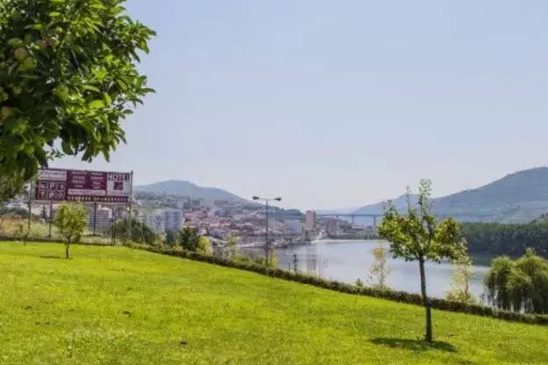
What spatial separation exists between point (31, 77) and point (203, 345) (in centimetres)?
1198

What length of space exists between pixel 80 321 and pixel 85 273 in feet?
43.2

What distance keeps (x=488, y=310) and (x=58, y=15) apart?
99.5 feet

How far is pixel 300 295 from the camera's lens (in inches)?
1075

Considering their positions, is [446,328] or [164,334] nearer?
[164,334]

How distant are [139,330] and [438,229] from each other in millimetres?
10875

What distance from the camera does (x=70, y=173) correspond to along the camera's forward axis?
193ft

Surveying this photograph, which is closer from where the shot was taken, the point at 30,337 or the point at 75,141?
the point at 75,141

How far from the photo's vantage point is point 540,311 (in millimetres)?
48110

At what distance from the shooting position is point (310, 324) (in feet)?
61.5

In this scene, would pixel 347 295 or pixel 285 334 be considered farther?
pixel 347 295

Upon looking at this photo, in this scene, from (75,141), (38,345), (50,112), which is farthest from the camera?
(38,345)

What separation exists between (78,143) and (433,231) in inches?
679

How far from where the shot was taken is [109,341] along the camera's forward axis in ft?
42.6

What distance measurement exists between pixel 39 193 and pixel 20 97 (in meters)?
60.7

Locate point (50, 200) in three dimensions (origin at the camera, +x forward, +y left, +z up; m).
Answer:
(57.67, 24.73, -1.89)

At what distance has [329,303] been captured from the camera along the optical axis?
83.3ft

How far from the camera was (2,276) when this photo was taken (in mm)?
22356

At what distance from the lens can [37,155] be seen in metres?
3.09

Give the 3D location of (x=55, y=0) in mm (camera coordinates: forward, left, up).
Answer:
(2856, 1233, 1027)

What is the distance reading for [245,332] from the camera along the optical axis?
15766mm

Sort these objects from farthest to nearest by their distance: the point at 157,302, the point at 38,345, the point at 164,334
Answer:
the point at 157,302 → the point at 164,334 → the point at 38,345

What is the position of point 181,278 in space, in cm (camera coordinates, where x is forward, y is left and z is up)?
(2913, 515, -527)
